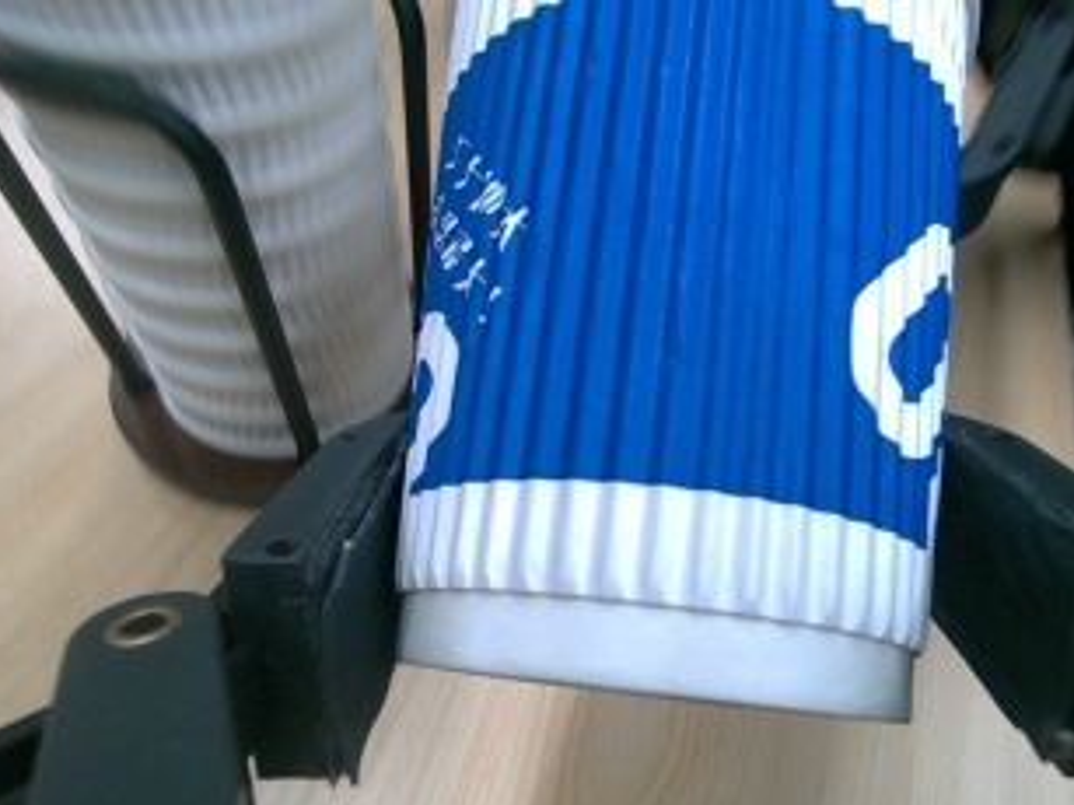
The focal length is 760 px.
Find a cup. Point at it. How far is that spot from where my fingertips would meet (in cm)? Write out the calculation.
Where the fingertips would meet: pixel (653, 470), depth ≈ 11.4 cm
Cup: pixel (676, 442), depth ≈ 6.4 cm
Forward = object depth − fingertip depth = 6.4 − 11.4 = -5.0 cm
Right of the fingertips ≈ -0.2 cm
Down from the fingertips ≈ -0.6 cm
Total distance = √(forward² + right² + down²) = √((-5.0)² + (-0.2)² + (-0.6)²) = 5.0 cm
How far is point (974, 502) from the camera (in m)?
0.082
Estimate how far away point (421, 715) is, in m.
0.195
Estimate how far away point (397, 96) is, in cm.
37.2
